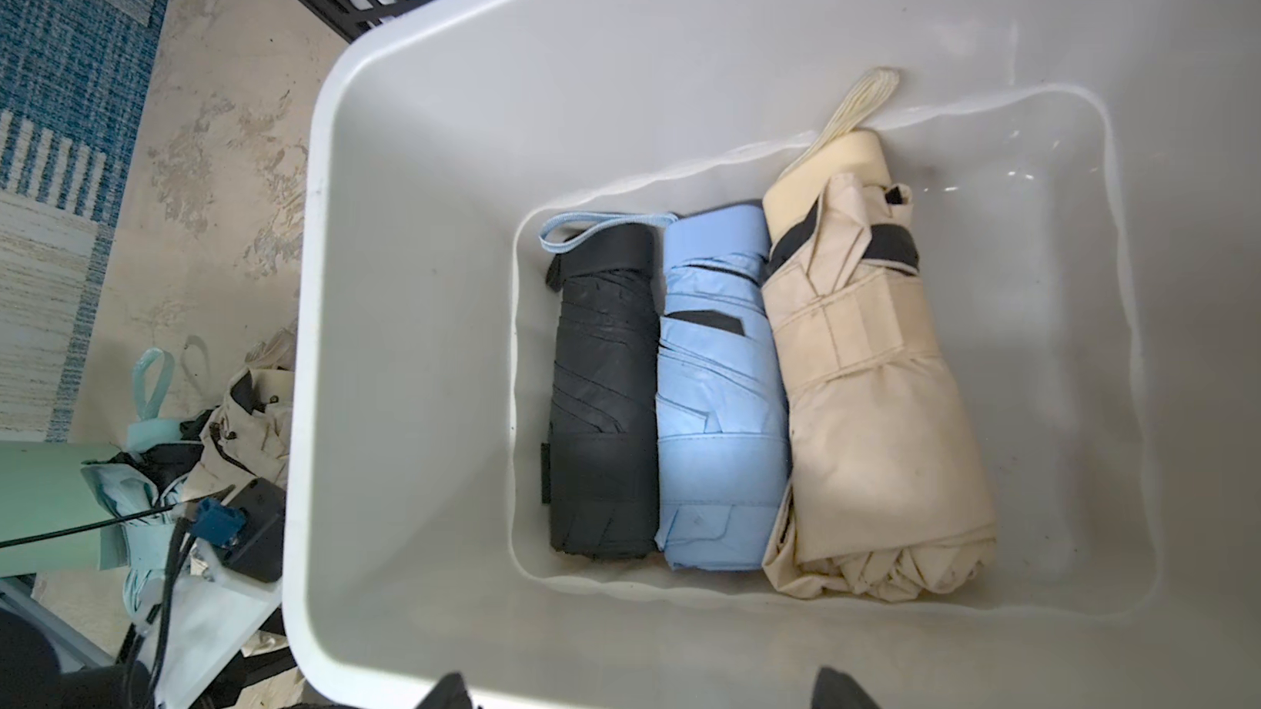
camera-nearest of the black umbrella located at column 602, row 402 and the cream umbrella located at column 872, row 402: the cream umbrella
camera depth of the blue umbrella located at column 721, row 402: 9 inches
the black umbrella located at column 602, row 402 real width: 2 inches
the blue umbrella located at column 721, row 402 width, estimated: 2 inches
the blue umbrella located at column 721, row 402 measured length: 6 inches
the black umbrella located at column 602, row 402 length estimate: 6 inches
